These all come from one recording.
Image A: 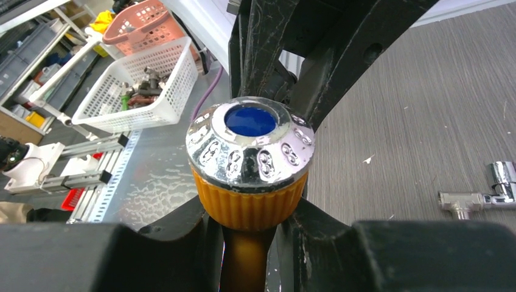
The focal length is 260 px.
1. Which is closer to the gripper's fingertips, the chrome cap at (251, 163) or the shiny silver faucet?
The chrome cap.
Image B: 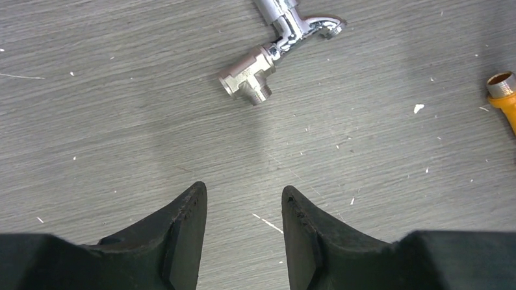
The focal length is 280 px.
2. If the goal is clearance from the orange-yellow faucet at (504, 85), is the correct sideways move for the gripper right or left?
Left.
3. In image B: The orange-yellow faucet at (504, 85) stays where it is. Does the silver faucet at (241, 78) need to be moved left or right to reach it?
Right.
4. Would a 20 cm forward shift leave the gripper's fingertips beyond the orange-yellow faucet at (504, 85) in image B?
Yes.
